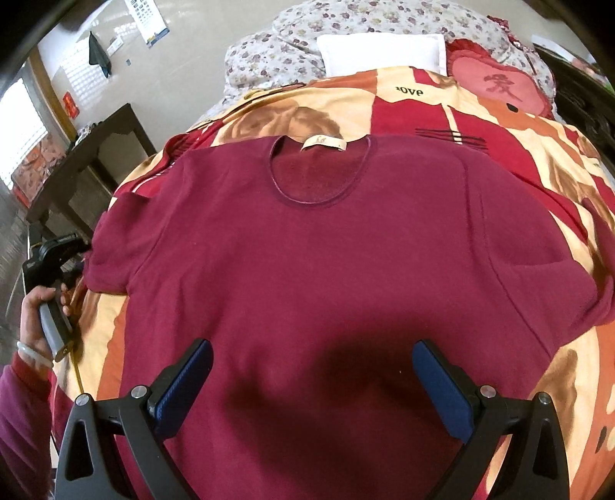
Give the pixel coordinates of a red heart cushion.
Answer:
[500,87]

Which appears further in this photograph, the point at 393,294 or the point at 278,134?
the point at 278,134

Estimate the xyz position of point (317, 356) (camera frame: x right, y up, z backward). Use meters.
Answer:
(0.005, -0.053, -0.143)

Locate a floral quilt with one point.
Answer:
(292, 42)

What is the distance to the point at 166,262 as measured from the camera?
204mm

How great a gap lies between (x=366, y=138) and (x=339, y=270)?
0.14m

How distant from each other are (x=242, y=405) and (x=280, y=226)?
14.2cm

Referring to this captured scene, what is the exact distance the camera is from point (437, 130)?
26.9 centimetres

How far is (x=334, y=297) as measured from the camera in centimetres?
15.8

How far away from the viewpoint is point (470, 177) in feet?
0.48

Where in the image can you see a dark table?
(88, 154)

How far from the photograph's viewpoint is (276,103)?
0.31 m

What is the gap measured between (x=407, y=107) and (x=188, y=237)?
0.38 m

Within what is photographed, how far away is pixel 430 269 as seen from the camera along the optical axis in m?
0.14

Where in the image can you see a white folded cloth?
[383, 52]

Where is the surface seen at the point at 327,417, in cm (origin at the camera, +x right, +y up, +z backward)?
(1.1, -8.7, -12.4)

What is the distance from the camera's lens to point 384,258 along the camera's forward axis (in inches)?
6.19

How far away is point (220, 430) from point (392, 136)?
0.947 ft

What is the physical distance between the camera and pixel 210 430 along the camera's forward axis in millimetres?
132

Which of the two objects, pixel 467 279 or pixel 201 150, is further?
pixel 201 150

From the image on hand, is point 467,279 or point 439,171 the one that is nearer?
point 467,279
